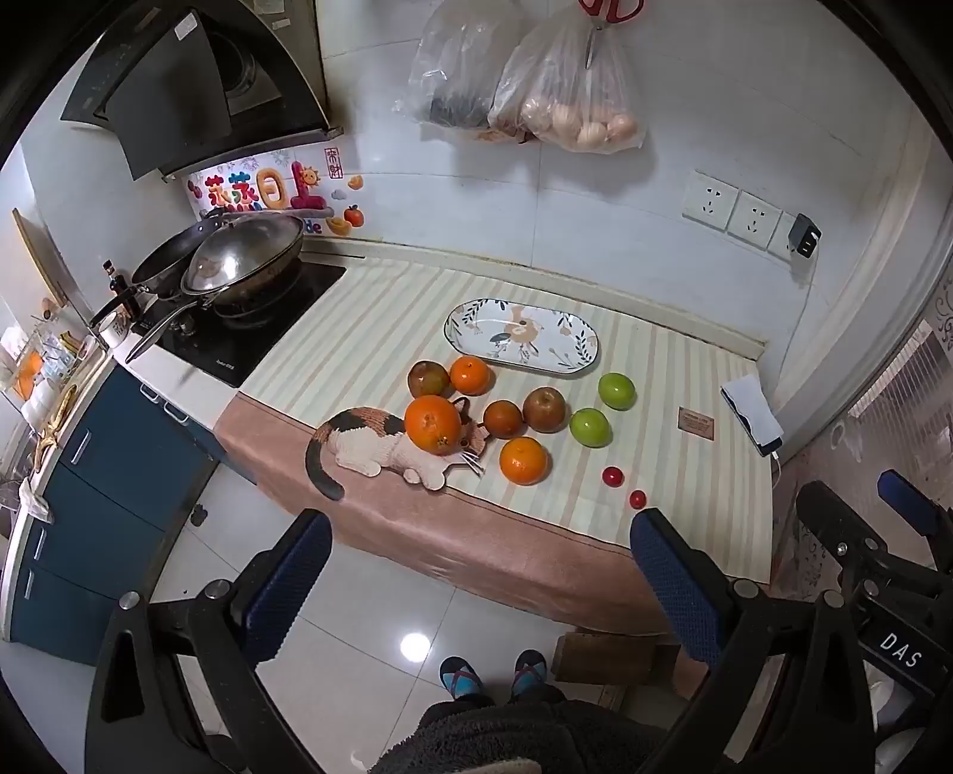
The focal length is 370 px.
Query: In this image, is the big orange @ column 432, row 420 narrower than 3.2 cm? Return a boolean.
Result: false
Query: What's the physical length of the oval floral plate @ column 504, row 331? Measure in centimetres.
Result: 28.1 cm
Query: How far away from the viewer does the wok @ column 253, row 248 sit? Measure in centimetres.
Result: 61.3 cm
